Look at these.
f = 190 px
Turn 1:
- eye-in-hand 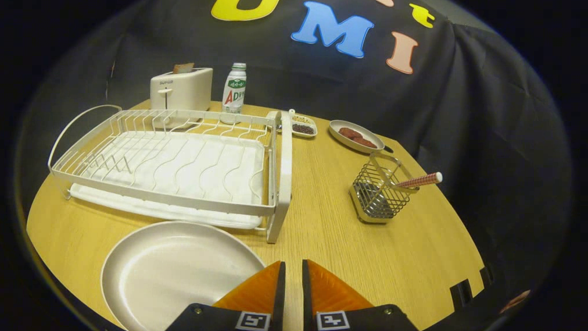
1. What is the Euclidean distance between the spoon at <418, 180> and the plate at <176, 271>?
Taking depth into account, the spoon at <418, 180> and the plate at <176, 271> are 31.7 centimetres apart.
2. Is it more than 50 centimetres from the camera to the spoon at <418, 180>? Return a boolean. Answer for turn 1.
false
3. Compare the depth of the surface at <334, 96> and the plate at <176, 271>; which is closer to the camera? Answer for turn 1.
Of the two, the surface at <334, 96> and the plate at <176, 271>, the one nearest the camera is the plate at <176, 271>.
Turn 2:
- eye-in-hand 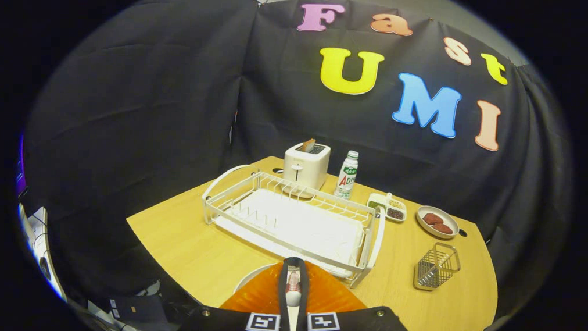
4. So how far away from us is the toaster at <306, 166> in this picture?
The image puts the toaster at <306, 166> at a depth of 56.8 centimetres.
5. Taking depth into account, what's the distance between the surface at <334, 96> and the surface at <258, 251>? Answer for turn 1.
The distance of the surface at <334, 96> from the surface at <258, 251> is about 78.5 centimetres.
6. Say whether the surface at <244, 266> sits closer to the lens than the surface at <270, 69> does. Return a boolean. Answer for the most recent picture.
true
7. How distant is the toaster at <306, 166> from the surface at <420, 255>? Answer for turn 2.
The surface at <420, 255> and the toaster at <306, 166> are 44.6 centimetres apart.
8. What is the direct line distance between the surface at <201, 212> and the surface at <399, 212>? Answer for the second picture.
The vector from the surface at <201, 212> to the surface at <399, 212> has a length of 63.8 centimetres.
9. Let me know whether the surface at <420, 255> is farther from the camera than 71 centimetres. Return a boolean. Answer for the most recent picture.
false
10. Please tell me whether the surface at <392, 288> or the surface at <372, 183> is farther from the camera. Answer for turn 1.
Comparing how far the surface at <392, 288> and the surface at <372, 183> are from the camera, the farther is the surface at <372, 183>.
